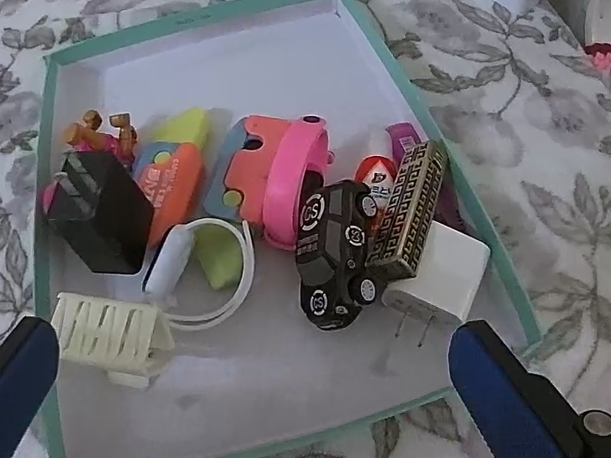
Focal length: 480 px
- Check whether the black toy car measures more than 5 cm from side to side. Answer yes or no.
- No.
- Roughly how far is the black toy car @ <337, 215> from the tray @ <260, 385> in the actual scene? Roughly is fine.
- Around 9 cm.
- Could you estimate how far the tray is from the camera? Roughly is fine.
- Around 21 cm.
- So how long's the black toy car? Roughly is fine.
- Around 7 cm.
